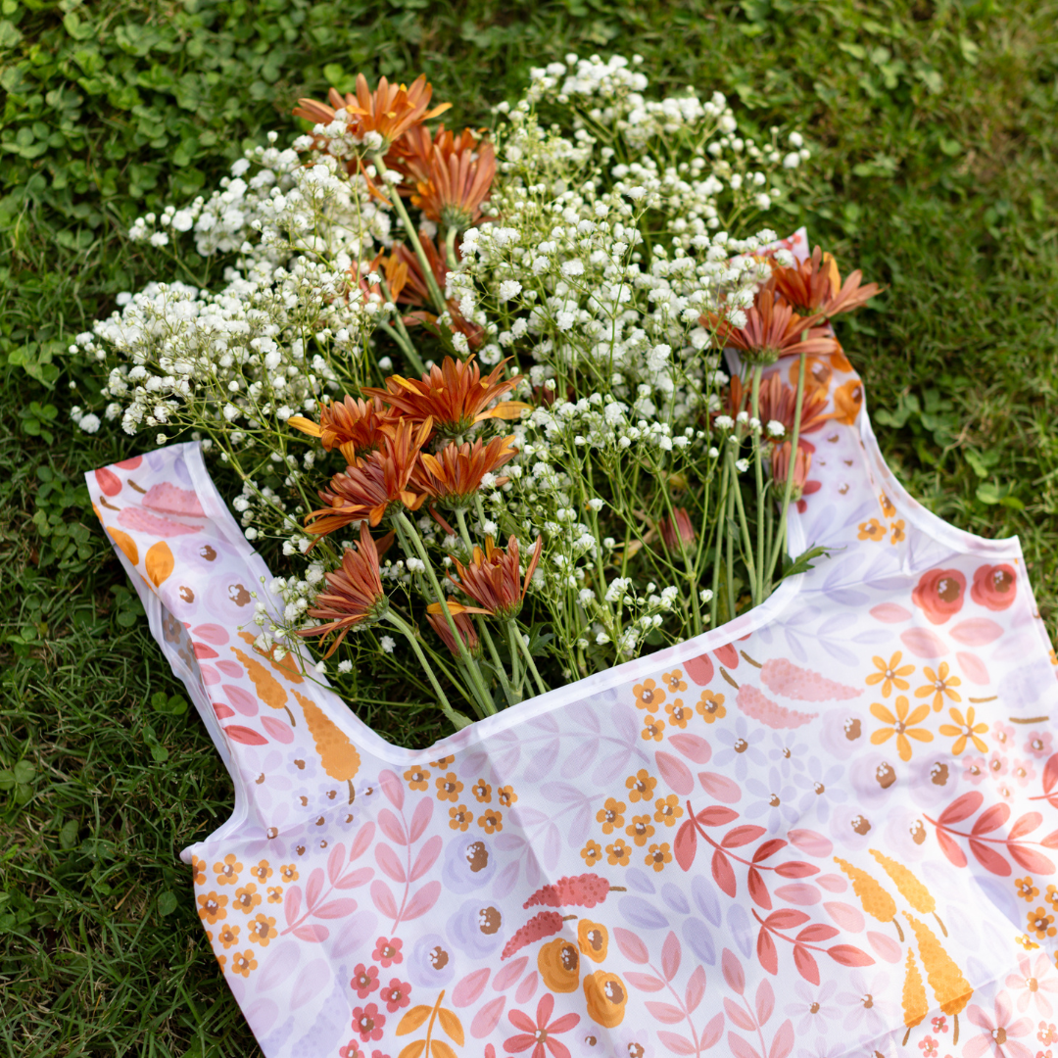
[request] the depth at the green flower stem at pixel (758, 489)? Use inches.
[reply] 25.1
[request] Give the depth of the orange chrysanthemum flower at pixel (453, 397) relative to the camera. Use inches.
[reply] 21.2
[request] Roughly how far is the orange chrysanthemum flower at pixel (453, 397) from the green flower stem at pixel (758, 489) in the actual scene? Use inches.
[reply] 7.2
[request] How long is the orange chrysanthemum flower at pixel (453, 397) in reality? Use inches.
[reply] 2.7
